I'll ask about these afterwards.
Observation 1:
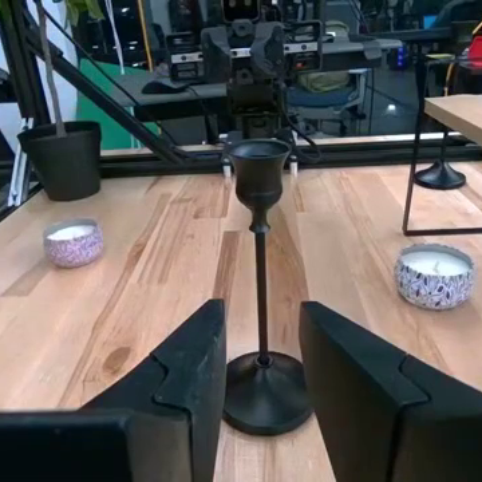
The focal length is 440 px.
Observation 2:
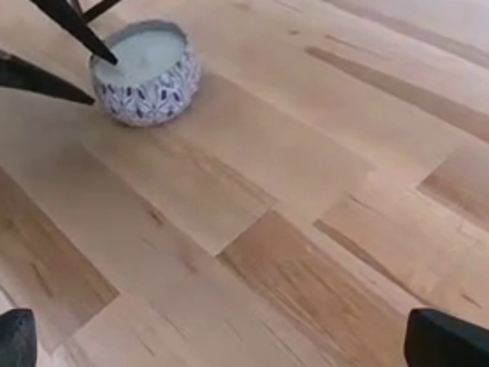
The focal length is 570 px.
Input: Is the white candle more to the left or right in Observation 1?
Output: right
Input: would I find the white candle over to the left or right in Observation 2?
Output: left
